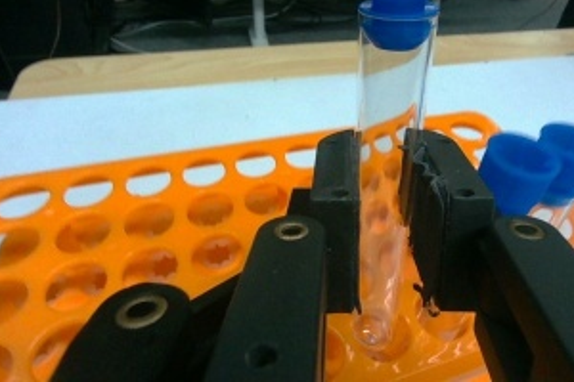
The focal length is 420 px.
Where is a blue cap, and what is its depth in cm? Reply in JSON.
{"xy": [521, 167], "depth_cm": 8.1}
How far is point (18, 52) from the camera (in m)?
1.121
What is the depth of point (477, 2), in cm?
230.7
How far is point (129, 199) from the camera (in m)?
0.165
